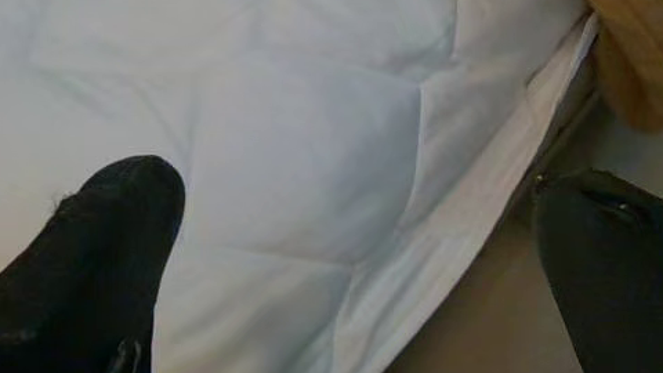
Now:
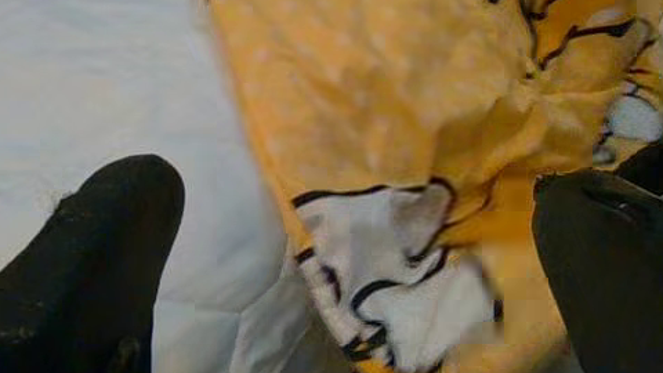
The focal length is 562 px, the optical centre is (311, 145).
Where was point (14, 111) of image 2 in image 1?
out of view
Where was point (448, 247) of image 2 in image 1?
hidden
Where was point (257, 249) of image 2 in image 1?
[379, 193]
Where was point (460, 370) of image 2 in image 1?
hidden
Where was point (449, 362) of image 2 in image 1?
hidden
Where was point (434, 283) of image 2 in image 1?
hidden
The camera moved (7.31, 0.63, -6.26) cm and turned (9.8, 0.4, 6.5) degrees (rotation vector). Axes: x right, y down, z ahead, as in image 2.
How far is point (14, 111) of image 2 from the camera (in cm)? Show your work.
Same point in image 1: out of view, so can't triangulate
Depth ≈ 38.4 cm
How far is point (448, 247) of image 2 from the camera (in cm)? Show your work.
Same point in image 1: hidden, so can't triangulate
Depth ≈ 40.4 cm
